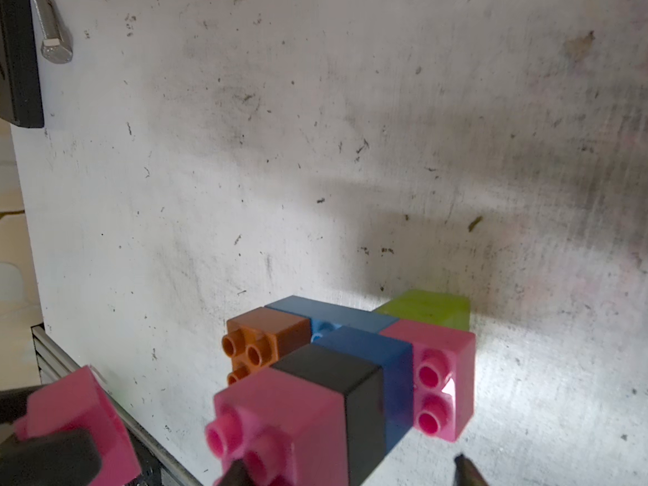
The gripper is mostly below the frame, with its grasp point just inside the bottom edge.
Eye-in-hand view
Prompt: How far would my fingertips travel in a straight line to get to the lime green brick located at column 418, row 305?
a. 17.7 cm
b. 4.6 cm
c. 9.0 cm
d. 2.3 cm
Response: c

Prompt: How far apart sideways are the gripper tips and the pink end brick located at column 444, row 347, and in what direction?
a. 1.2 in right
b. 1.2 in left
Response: a

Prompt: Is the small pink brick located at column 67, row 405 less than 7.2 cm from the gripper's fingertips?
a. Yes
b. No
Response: b

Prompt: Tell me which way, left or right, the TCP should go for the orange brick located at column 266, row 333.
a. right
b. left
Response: b

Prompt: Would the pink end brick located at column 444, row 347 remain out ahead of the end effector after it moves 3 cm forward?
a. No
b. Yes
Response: b

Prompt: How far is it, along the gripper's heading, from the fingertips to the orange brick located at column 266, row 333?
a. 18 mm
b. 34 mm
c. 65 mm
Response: c

